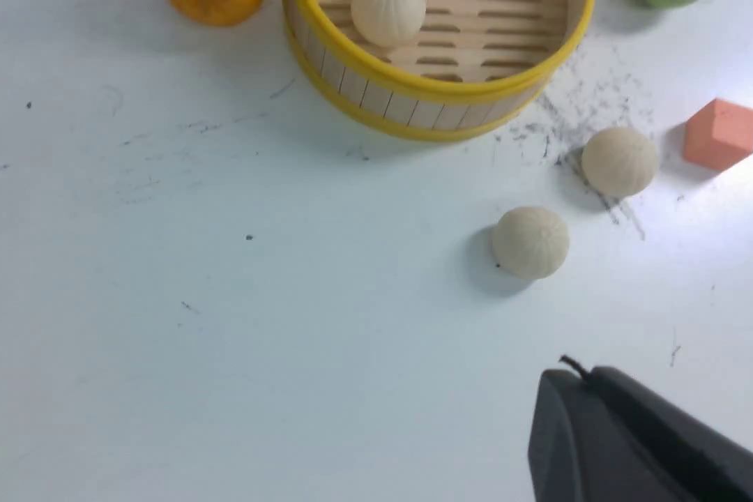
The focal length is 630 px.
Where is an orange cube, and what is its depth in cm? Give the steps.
Position in the image: (723, 126)
Edge pixels: (711, 168), (730, 102)
Size in the image = √((730 - 711)² + (168 - 102)²) = 69 px
Actual size ≈ 5.0 cm
Distance = focal length × actual size / size in the image = 630 × 5.0 / 69 = 45.7 cm
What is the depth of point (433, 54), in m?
0.46
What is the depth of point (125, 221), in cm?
43.6
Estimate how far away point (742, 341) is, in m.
0.46
